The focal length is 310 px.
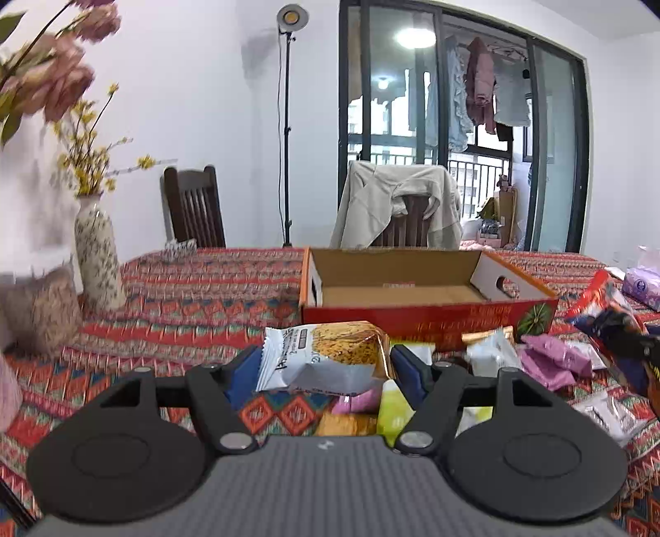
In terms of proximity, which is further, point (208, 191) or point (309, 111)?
point (309, 111)

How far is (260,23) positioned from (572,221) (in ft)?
9.817

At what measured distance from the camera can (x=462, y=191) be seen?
3716mm

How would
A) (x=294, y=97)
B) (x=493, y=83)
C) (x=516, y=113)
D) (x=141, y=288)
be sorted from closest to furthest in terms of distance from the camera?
(x=141, y=288) < (x=294, y=97) < (x=493, y=83) < (x=516, y=113)

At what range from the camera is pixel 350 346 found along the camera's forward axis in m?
0.135

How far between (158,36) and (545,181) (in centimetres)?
276.1

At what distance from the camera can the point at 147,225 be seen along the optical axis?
28.94 inches

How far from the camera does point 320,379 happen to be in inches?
5.09

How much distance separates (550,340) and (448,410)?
30.2 centimetres

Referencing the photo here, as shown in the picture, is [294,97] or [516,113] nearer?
[294,97]

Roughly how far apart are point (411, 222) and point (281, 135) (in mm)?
930

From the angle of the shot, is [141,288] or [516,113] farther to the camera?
[516,113]

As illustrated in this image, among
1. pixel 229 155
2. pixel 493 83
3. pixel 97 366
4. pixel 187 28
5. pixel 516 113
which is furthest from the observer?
pixel 516 113

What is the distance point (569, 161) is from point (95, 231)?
3229mm

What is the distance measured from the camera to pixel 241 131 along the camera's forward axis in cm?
161.9

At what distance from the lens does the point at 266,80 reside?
168.2 cm

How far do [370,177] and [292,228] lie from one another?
789mm

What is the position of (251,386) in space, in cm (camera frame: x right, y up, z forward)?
(-3.1, -4.5, 11.7)

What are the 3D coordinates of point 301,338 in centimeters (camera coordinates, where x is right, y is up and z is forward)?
(-1.2, -2.9, 14.0)

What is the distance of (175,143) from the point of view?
33.60 inches

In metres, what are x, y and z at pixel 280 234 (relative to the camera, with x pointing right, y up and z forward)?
(-0.310, 0.265, 2.020)

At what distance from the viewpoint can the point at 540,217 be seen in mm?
2155

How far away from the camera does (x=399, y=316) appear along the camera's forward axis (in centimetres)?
30.4
